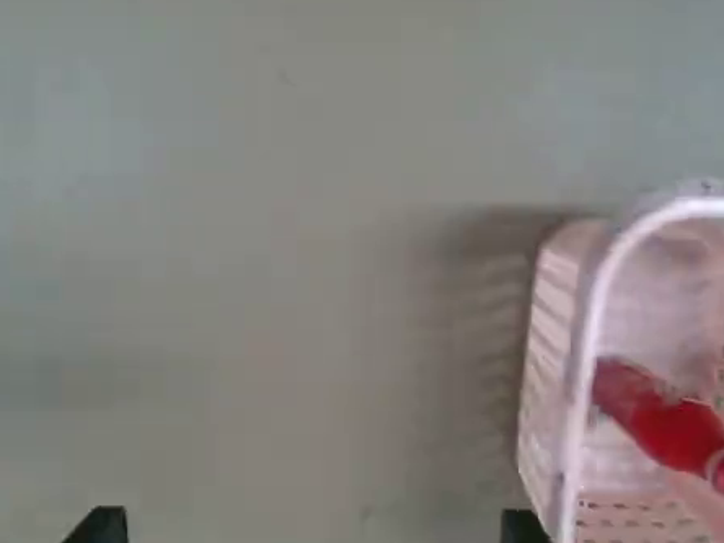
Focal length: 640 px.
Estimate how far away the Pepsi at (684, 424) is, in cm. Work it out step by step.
Real span ≈ 4.9 cm
Endpoints: (662, 465), (698, 401)
Apparent span = √((698 − 662)² + (465 − 401)²) = 73 px
Depth = focal length × real span ÷ apparent span = 640 × 4.9 ÷ 73 = 43.0 cm
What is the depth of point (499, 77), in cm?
47.9
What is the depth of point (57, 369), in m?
0.520
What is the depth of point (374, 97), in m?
0.480
